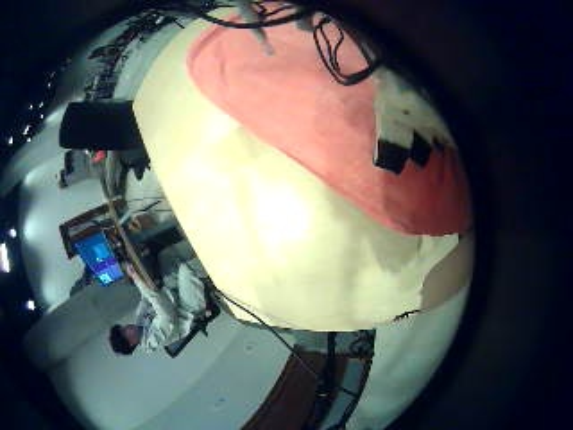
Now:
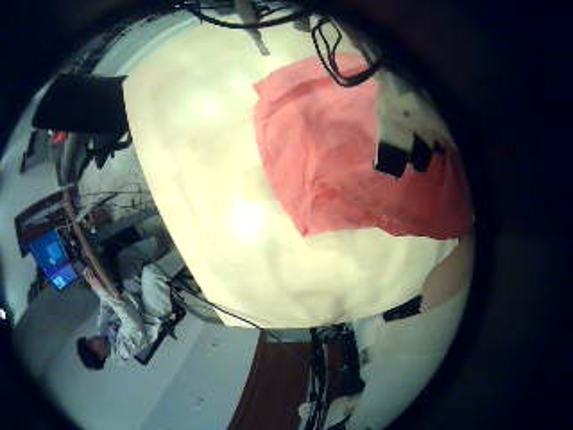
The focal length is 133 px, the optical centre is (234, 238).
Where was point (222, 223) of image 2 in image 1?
[210, 202]
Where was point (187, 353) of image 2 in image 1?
[219, 352]
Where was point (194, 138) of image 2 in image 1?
[179, 135]
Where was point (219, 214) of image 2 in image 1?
[206, 194]
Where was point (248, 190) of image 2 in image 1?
[221, 165]
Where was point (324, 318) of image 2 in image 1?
[343, 321]
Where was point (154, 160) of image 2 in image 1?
[160, 161]
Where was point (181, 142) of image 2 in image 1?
[173, 141]
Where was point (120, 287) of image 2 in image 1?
[161, 283]
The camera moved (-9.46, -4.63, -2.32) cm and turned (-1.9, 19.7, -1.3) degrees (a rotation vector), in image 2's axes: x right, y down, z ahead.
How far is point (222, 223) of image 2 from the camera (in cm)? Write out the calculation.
In image 1: (210, 202)
Lens distortion: small
Corrected for the turn = (210, 202) rotated by (1.9, -19.7, 1.3) degrees = (158, 191)
Disparity in x = 158 - 222 = -64 px
Pixels from centre = 158 - 234 = -76 px
Depth = (focal length · move right - pixels from centre · move ahead) / disparity = (133 · (-9.46) - (-76) · (-2.32)) / (-64) = (-1258.18 - 176.32) / (-64) = -1434.5 / (-64) = 22.4 cm
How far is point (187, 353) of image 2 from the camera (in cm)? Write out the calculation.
In image 1: (219, 352)
Lens distortion: too large to triangulate
Depth by eye ≈ 134.2 cm
